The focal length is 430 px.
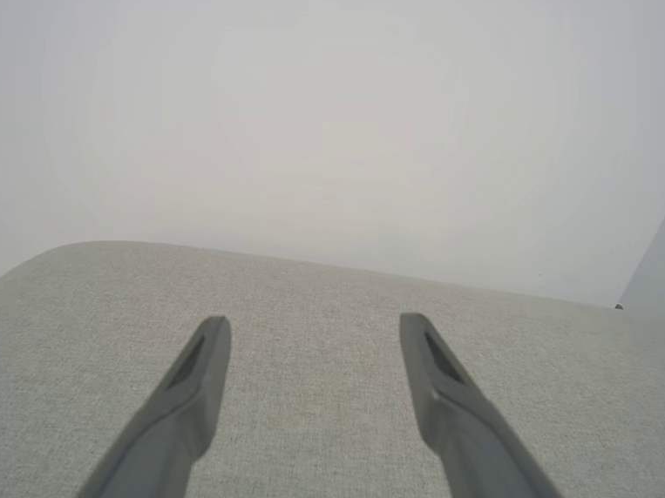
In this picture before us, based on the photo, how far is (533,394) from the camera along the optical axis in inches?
12.66

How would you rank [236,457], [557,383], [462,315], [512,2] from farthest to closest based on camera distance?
[512,2], [462,315], [557,383], [236,457]

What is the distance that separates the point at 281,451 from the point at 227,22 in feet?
1.886

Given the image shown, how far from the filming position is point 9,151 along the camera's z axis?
67.2 cm

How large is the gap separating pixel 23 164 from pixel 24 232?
123 mm

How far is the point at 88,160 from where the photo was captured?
26.69 inches

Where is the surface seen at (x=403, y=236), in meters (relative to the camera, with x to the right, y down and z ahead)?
(0.120, -0.020, 0.727)

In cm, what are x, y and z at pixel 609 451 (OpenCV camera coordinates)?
(19.1, 13.9, 28.0)

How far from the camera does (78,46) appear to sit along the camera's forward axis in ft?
2.018

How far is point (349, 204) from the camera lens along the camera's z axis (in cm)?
70.5

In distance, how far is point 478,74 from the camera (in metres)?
0.633

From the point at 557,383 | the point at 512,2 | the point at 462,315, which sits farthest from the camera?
the point at 512,2

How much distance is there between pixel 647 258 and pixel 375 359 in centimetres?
74.9

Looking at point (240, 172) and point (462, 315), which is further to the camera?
point (240, 172)

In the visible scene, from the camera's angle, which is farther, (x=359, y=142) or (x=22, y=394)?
(x=359, y=142)

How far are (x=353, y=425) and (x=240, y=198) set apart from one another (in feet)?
1.647

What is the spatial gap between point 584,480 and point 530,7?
1.954 feet

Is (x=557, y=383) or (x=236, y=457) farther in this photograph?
(x=557, y=383)

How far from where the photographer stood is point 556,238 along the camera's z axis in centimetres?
73.3

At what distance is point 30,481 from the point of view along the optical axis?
207 millimetres

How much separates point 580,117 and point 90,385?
0.718 meters

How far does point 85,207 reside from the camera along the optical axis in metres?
0.708

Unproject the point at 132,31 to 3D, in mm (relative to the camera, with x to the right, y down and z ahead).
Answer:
(-279, -305, 609)
